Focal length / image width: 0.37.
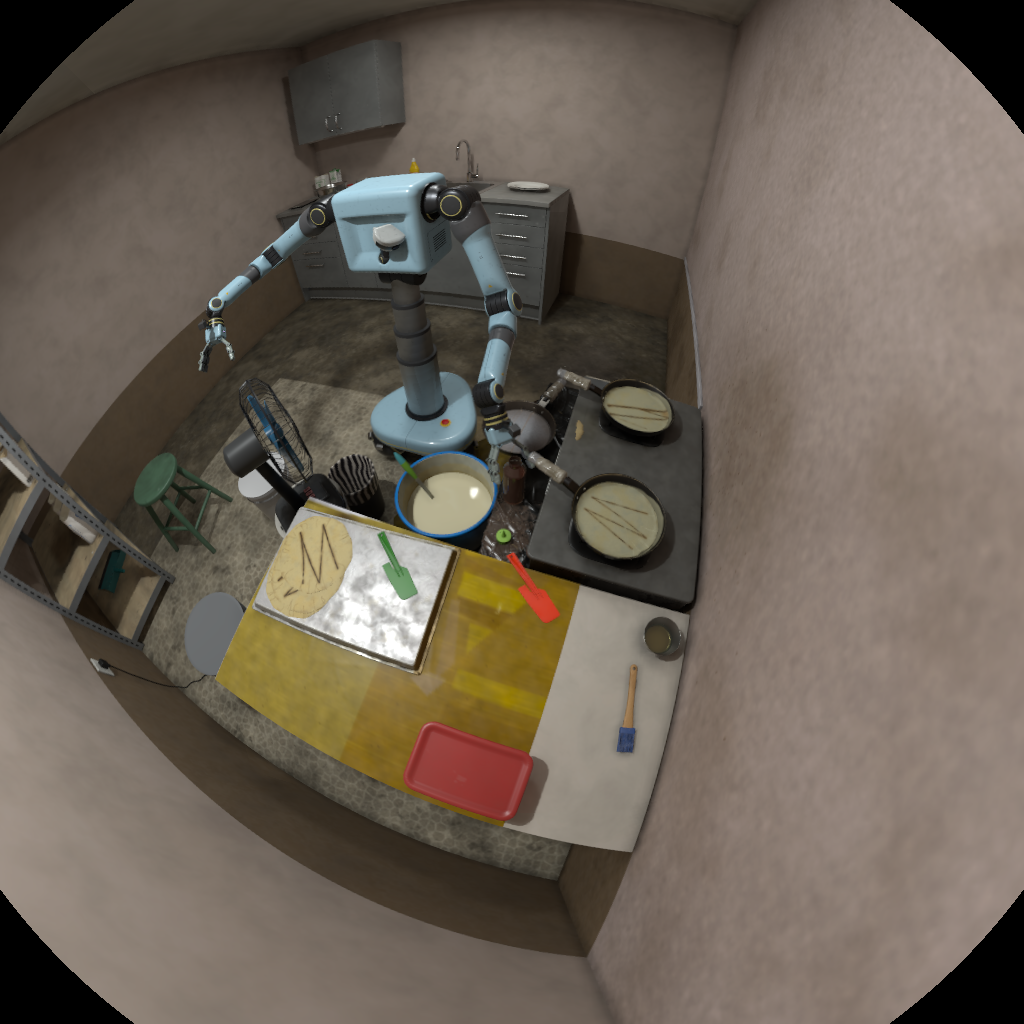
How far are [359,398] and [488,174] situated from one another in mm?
1928

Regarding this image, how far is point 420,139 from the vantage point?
1.827 metres

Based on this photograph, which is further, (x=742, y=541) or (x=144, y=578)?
(x=144, y=578)

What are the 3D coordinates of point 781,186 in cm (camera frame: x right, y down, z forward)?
(76.2, -92.0, 60.5)

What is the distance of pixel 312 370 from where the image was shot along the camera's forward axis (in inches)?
87.22

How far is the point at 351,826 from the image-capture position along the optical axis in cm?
87.5

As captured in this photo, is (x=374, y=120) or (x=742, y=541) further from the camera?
(x=374, y=120)

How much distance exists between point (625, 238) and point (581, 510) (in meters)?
2.417

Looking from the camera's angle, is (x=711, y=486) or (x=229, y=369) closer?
(x=711, y=486)

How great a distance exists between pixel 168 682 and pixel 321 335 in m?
2.496

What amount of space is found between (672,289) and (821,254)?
2.336 m

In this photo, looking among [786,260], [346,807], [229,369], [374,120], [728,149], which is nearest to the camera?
[786,260]

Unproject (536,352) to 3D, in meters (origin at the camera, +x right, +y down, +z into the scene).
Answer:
(0.156, -1.015, 2.294)

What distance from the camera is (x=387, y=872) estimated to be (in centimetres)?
66.7

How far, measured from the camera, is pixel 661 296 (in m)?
2.483

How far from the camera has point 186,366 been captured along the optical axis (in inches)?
73.85

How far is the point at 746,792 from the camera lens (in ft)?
1.240

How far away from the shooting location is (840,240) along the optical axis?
1.282ft

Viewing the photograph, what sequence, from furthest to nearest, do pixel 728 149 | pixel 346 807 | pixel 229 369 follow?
pixel 229 369
pixel 728 149
pixel 346 807

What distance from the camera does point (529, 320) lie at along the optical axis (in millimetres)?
2505

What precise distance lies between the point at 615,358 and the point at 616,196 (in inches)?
48.09

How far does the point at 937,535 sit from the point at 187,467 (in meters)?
2.948

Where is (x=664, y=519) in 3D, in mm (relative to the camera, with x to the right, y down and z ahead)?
(381, 19, 908)
